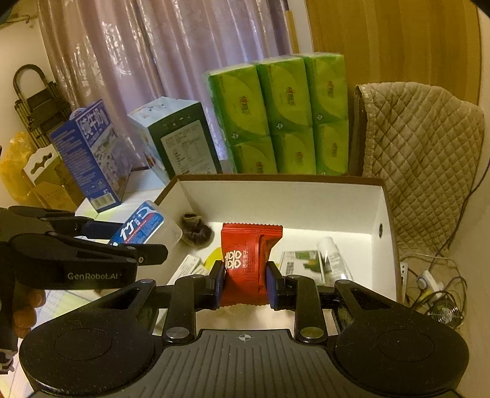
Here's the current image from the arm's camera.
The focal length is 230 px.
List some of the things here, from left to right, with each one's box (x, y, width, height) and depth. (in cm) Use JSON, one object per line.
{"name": "blue milk carton", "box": [50, 100, 82, 112], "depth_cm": 46.5}
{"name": "white storage box", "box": [138, 175, 263, 126], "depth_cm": 32.7}
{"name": "dark brown object", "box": [182, 213, 30, 34], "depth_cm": 40.7}
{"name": "green tissue pack", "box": [205, 63, 65, 83], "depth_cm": 34.1}
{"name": "green tissue pack", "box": [229, 136, 48, 38], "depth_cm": 42.4}
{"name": "green tissue pack", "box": [256, 56, 56, 79], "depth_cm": 33.6}
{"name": "green tissue pack", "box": [271, 128, 46, 46], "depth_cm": 42.7}
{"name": "green tissue pack", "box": [299, 52, 49, 72], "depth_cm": 33.3}
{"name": "green tissue pack", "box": [313, 120, 36, 55], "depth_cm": 42.1}
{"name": "dark brown object", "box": [348, 87, 19, 89], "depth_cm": 46.9}

